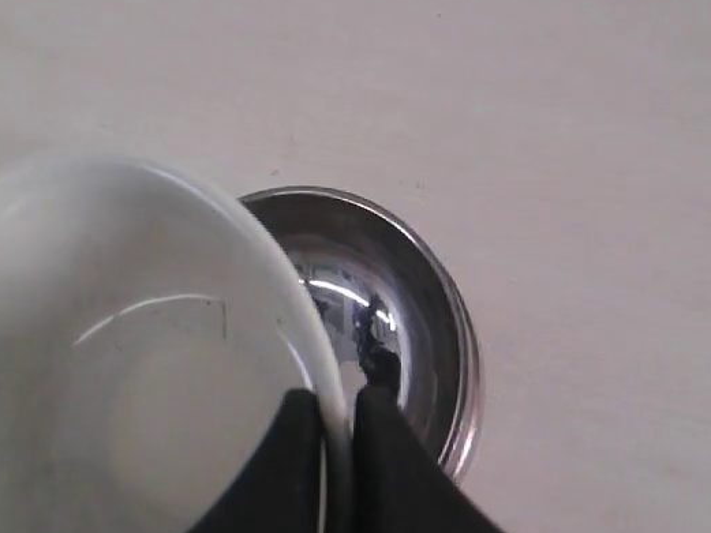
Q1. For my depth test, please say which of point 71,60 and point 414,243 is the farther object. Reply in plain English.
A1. Given point 71,60 and point 414,243, the farther one from the lens is point 71,60.

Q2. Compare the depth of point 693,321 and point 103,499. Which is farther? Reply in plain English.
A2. Of point 693,321 and point 103,499, the camera is farther from point 693,321.

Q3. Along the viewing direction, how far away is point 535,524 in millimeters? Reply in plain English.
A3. Along the camera's viewing axis, point 535,524 is 268 millimeters out.

